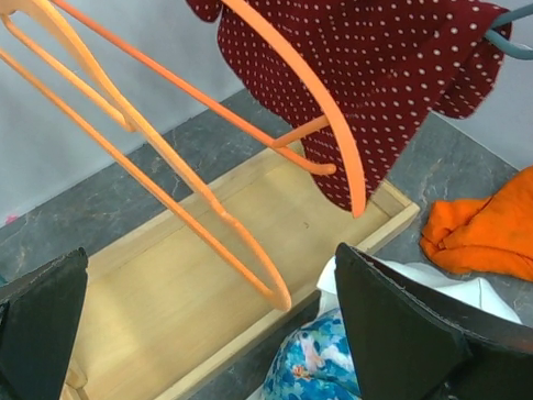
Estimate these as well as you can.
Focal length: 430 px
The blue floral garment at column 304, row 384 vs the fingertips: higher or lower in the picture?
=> lower
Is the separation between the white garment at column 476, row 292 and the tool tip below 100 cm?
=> yep
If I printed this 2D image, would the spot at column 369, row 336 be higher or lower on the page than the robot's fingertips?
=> lower
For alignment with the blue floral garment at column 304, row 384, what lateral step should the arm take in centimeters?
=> 9.2 cm right
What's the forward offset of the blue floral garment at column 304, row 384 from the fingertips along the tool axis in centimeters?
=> 5.4 cm
